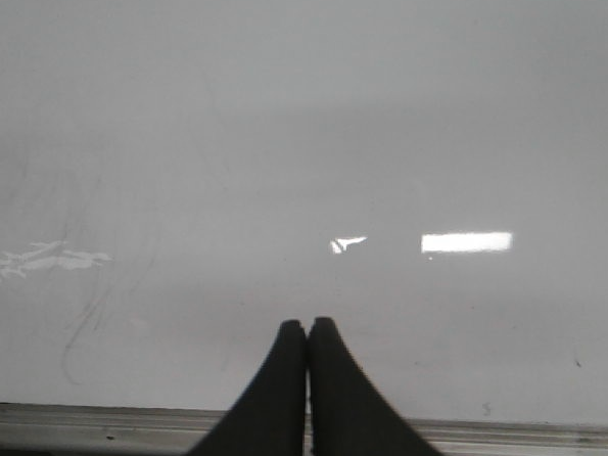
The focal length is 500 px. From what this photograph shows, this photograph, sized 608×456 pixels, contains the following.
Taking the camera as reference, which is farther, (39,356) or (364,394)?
(39,356)

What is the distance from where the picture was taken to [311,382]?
0.280ft

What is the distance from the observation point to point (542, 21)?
189mm

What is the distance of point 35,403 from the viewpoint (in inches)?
9.35

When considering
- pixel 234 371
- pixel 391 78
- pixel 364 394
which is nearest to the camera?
pixel 364 394

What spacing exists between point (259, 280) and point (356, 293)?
4.2cm

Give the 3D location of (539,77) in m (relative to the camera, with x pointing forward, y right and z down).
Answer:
(0.191, 0.090, -0.057)

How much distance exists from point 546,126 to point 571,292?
65 mm

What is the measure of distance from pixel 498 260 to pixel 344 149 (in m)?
0.075

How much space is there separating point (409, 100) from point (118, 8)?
0.132m

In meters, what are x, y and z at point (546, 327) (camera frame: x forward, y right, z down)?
(0.197, 0.095, 0.039)

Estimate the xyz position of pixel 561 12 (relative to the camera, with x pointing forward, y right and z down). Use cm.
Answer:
(18.7, 9.7, -8.1)

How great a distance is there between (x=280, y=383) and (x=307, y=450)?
0.027 m

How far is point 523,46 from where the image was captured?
0.191m

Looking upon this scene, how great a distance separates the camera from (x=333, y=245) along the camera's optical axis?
0.689 feet

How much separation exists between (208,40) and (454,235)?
13.1cm

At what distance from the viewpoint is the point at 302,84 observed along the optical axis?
0.679ft

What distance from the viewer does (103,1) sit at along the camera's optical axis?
0.717ft

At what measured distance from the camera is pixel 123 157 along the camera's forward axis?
0.223 metres

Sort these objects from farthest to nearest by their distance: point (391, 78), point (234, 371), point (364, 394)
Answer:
1. point (234, 371)
2. point (391, 78)
3. point (364, 394)

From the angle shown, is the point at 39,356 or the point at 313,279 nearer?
the point at 313,279

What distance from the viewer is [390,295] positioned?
0.207 m

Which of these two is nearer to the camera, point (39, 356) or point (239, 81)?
point (239, 81)
